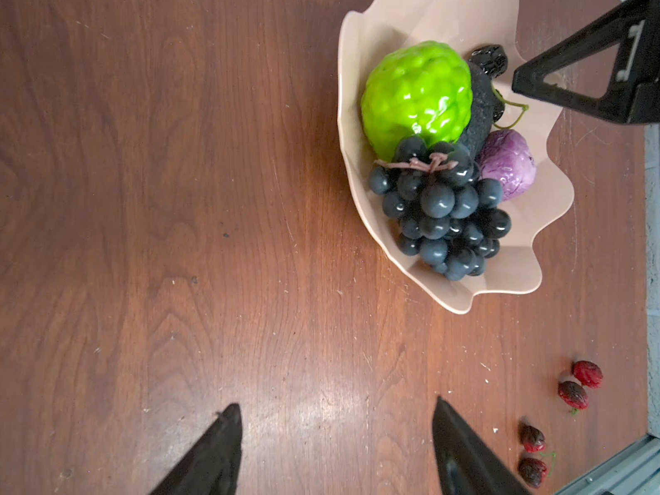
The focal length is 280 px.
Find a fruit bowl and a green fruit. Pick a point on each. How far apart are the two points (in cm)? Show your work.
Fruit bowl: at (469, 22), depth ≈ 25.1 cm
Green fruit: at (417, 96), depth ≈ 17.2 cm
Gap in the image plane ≈ 12.4 cm
Depth gap = 25.1 - 17.2 = 7.9 cm
Total distance = √(gap in the image plane² + depth gap²) = √(12.4² + 7.9²) = 14.7 cm
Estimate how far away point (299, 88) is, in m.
0.218
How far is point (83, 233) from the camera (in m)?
0.161
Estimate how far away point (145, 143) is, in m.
0.174
